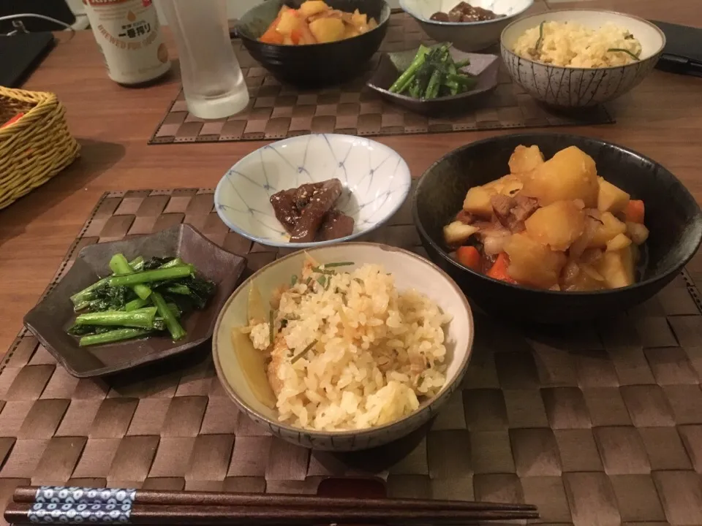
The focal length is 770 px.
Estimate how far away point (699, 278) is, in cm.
41.9
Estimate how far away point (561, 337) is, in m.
0.398
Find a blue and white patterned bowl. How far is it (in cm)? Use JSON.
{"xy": [312, 164], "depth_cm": 52.0}
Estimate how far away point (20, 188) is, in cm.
53.0
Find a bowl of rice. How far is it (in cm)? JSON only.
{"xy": [344, 345], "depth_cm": 35.1}
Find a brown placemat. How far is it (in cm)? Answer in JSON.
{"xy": [357, 107], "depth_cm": 61.0}
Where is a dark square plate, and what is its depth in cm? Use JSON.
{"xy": [136, 349], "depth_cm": 40.9}
